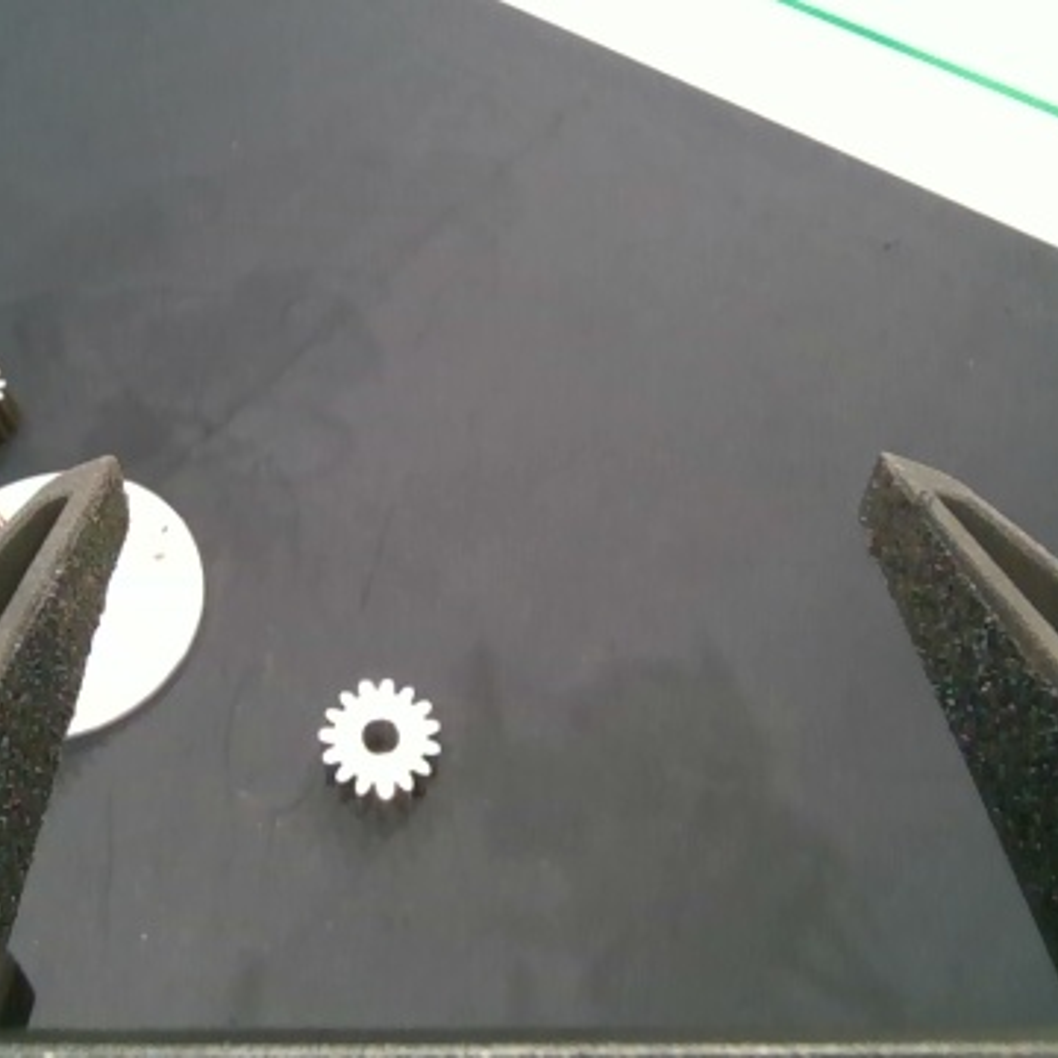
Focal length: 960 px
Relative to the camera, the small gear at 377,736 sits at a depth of 41.9 centimetres.
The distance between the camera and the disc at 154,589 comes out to 45.2 centimetres.
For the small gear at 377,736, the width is 4.6 centimetres.
